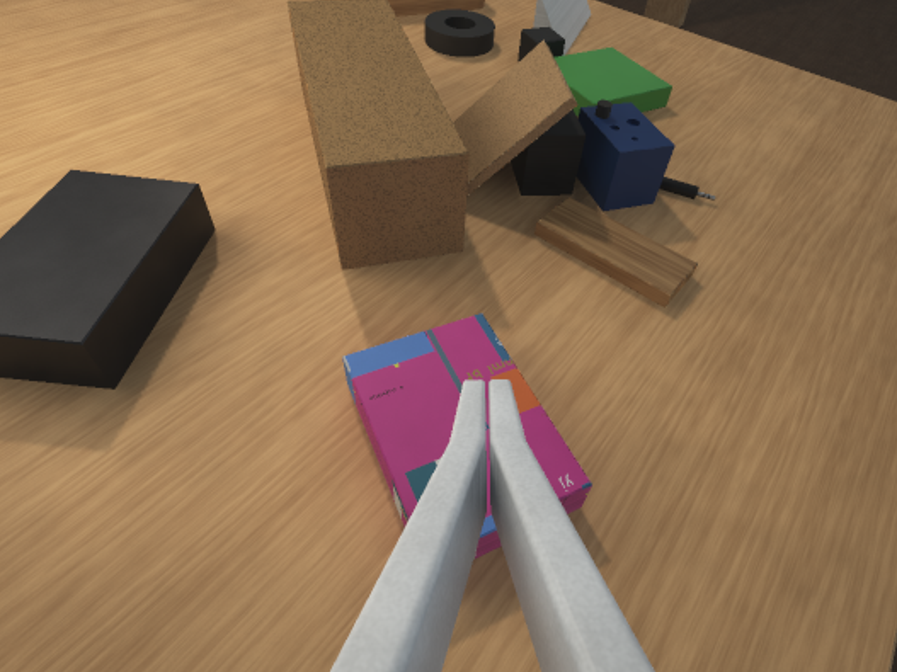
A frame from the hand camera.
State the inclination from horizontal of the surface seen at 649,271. 1 degree.
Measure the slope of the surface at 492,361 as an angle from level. 0 degrees.
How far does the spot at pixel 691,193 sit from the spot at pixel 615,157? 8.2 centimeters.
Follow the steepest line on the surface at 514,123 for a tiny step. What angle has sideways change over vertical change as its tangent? 45 degrees.
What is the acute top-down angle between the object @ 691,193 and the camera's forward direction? 66 degrees.
